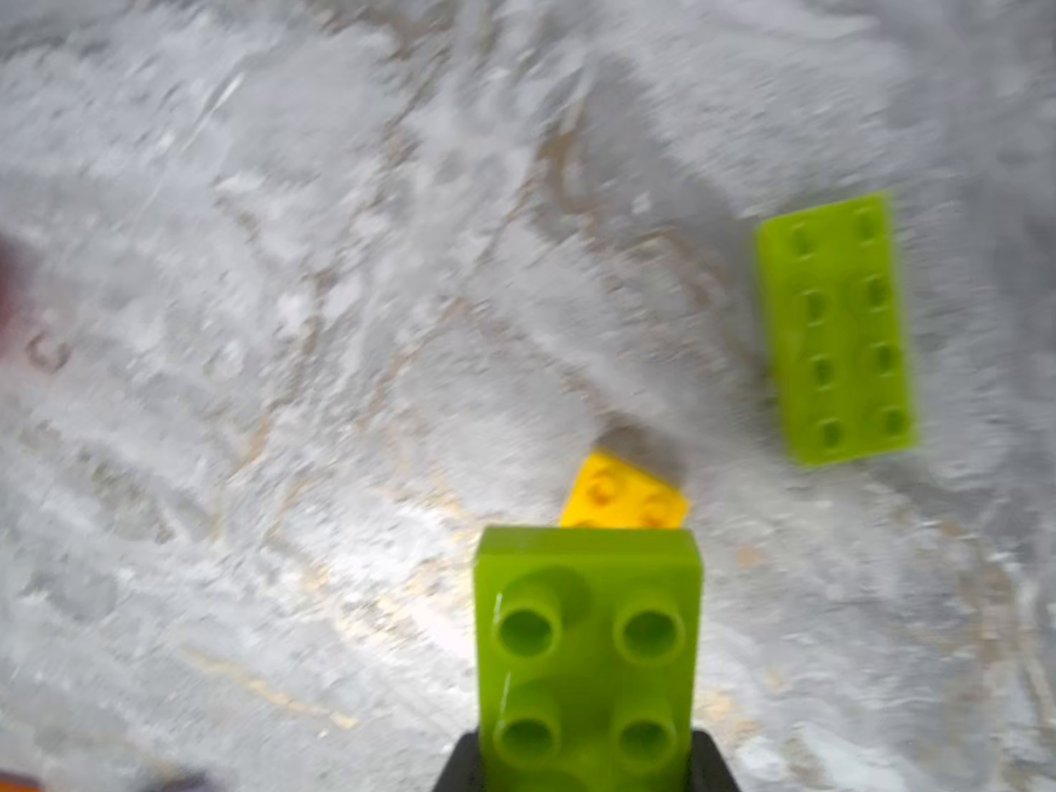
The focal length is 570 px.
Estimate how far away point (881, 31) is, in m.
0.163
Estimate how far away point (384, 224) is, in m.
0.177
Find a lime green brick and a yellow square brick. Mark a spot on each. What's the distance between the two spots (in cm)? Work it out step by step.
Lime green brick: pixel (833, 297), depth ≈ 15.8 cm
Yellow square brick: pixel (617, 500), depth ≈ 16.0 cm
Gap in the image plane ≈ 7.9 cm
Depth gap = 16.0 - 15.8 = 0.2 cm
Straight-line distance = √(gap in the image plane² + depth gap²) = √(7.9² + 0.2²) = 7.9 cm
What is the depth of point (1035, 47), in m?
0.162
